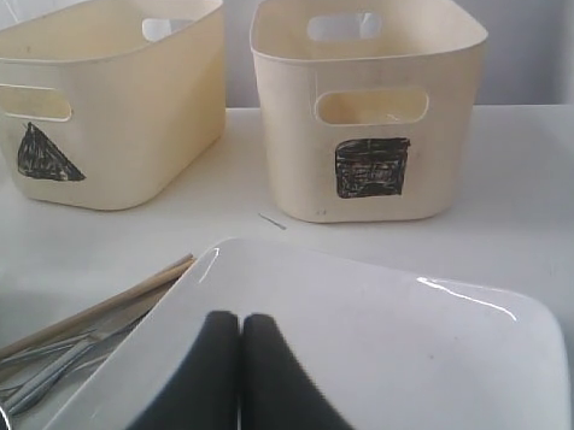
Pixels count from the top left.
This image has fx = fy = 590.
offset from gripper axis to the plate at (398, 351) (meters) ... 0.09 right; 0.13 down
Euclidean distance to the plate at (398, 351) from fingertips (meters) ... 0.25
